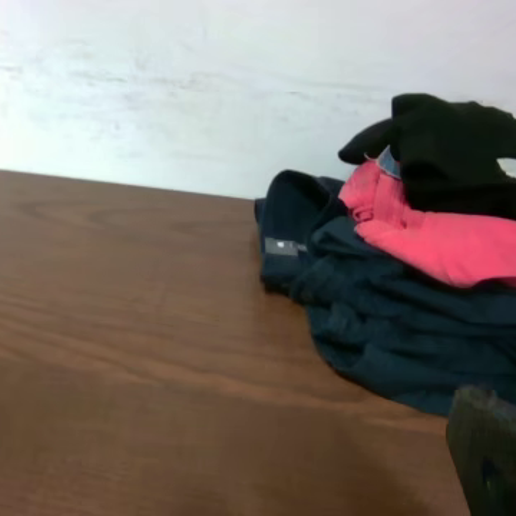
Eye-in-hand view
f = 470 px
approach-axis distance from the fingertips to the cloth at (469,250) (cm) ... 23
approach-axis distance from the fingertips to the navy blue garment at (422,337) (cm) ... 22
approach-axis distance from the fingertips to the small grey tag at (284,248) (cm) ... 32
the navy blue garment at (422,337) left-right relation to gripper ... right
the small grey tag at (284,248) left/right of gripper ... right
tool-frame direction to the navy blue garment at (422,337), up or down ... down
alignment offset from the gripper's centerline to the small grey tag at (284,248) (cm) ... right: 6, then down: 10
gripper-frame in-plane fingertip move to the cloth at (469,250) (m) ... right: 0.18, then down: 0.06
